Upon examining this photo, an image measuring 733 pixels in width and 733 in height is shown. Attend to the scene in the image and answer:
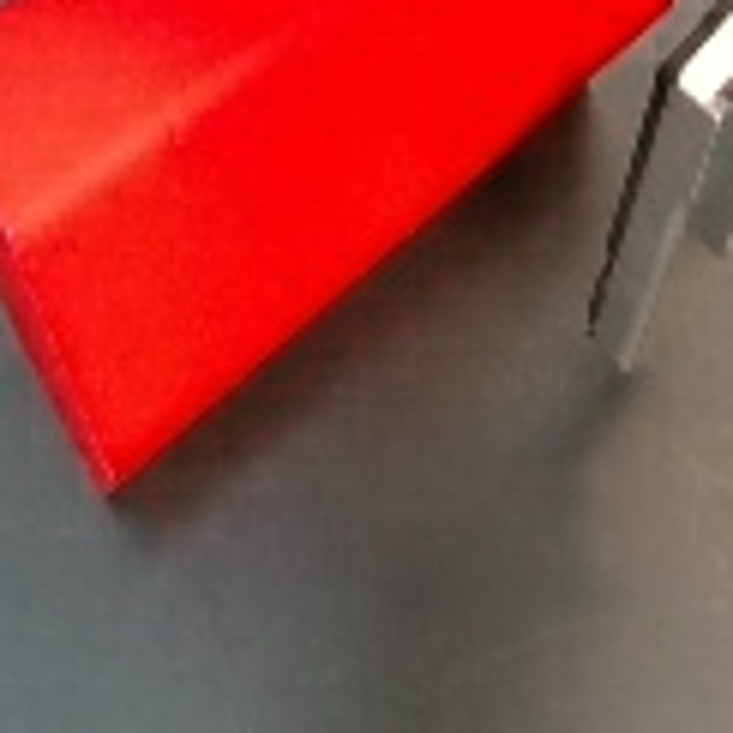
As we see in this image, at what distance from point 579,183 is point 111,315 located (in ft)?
0.282

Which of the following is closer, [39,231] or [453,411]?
[39,231]

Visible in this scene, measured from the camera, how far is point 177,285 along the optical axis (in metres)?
0.108

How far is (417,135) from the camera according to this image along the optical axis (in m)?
0.122

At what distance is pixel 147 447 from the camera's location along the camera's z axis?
11.3cm

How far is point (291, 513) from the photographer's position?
133 millimetres

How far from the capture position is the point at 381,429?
139 millimetres

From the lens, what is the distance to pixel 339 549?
13.1cm

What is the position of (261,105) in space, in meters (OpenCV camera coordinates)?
(-0.012, -0.023, 0.108)

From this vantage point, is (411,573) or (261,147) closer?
(261,147)

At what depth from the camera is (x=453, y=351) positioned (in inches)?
5.69

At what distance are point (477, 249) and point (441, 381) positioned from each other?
20 mm

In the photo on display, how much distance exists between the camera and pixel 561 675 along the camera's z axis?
0.408 ft

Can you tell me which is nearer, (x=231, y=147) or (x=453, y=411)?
(x=231, y=147)

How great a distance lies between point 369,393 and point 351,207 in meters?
0.029

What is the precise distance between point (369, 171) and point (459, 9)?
0.020 meters

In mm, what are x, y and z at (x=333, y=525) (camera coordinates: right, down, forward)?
(-5, 16, 133)

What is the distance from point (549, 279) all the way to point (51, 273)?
0.265 feet

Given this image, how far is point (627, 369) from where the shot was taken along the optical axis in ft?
0.467

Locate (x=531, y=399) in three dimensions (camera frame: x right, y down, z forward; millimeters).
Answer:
(24, 3, 141)

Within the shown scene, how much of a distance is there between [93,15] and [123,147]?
17 mm
